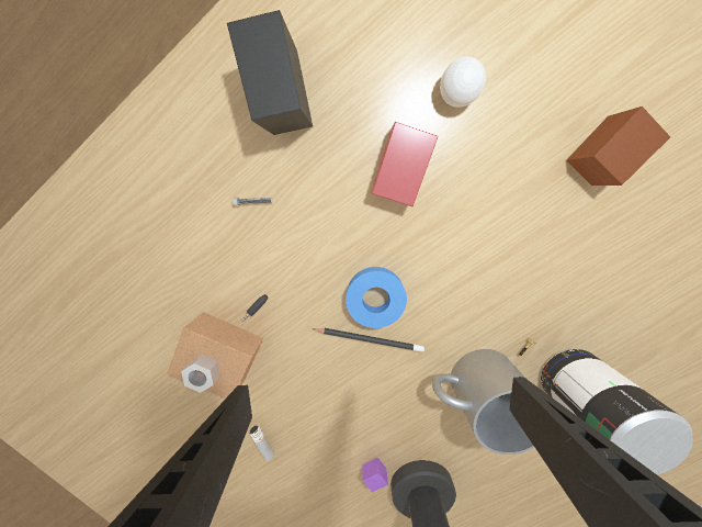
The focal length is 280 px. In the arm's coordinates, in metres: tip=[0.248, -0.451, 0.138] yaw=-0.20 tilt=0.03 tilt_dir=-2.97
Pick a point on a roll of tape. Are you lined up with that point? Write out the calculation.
Roll of tape: pixel (383, 311)
Going straight down, the gripper lands at: (365, 260)
Offset right in the picture ≈ 0.021 m
Offset up in the picture ≈ -0.056 m
Picture right, in the arm's axes = (cos(yaw), sin(yaw)) = (cos(-0.20), sin(-0.20)) = (0.980, -0.199)
Picture up, in the arm's axes = (-sin(yaw), cos(yaw)) = (0.199, 0.980)
Move = offset right * picture right + offset up * picture up = 0.021 * (0.980, -0.199) + (-0.056) * (0.199, 0.980) = (0.009, -0.059) m
New position = tip + move = (0.248, -0.451) + (0.009, -0.059) = (0.257, -0.510) m
Length of the move = sqrt(0.009^2 + (-0.059)^2) = 0.060 m
Lined up (within 0.02 m)? 0.060 >= 0.02, so no
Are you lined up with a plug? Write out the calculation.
Plug: pixel (256, 306)
Going straight down, the gripper lands at: (365, 260)
Offset right in the picture ≈ -0.131 m
Offset up in the picture ≈ -0.051 m
Picture right, in the arm's axes = (cos(yaw), sin(yaw)) = (cos(-0.20), sin(-0.20)) = (0.980, -0.199)
Picture up, in the arm's axes = (-sin(yaw), cos(yaw)) = (0.199, 0.980)
Move = offset right * picture right + offset up * picture up = -0.131 * (0.980, -0.199) + (-0.051) * (0.199, 0.980) = (-0.139, -0.024) m
New position = tip + move = (0.248, -0.451) + (-0.139, -0.024) = (0.109, -0.475) m
Length of the move = sqrt((-0.139)^2 + (-0.024)^2) = 0.141 m
Lined up (within 0.02 m)? 0.141 >= 0.02, so no
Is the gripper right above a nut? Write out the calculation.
Nut: pixel (199, 379)
Going straight down, the gripper lands at: (365, 260)
Offset right in the picture ≈ -0.191 m
Offset up in the picture ≈ -0.120 m
Picture right, in the arm's axes = (cos(yaw), sin(yaw)) = (cos(-0.20), sin(-0.20)) = (0.980, -0.199)
Picture up, in the arm's axes = (-sin(yaw), cos(yaw)) = (0.199, 0.980)
Move = offset right * picture right + offset up * picture up = -0.191 * (0.980, -0.199) + (-0.120) * (0.199, 0.980) = (-0.211, -0.080) m
New position = tip + move = (0.248, -0.451) + (-0.211, -0.080) = (0.037, -0.531) m
Length of the move = sqrt((-0.211)^2 + (-0.080)^2) = 0.226 m
Lined up (within 0.02 m)? 0.226 >= 0.02, so no
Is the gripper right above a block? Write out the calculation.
Block: pixel (404, 164)
Going straight down, the gripper lands at: (365, 260)
Offset right in the picture ≈ 0.040 m
Offset up in the picture ≈ 0.104 m
Picture right, in the arm's axes = (cos(yaw), sin(yaw)) = (cos(-0.20), sin(-0.20)) = (0.980, -0.199)
Picture up, in the arm's axes = (-sin(yaw), cos(yaw)) = (0.199, 0.980)
Move = offset right * picture right + offset up * picture up = 0.040 * (0.980, -0.199) + 0.104 * (0.199, 0.980) = (0.060, 0.094) m
New position = tip + move = (0.248, -0.451) + (0.060, 0.094) = (0.308, -0.357) m
Length of the move = sqrt(0.060^2 + 0.094^2) = 0.112 m
Lined up (within 0.02 m)? 0.112 >= 0.02, so no
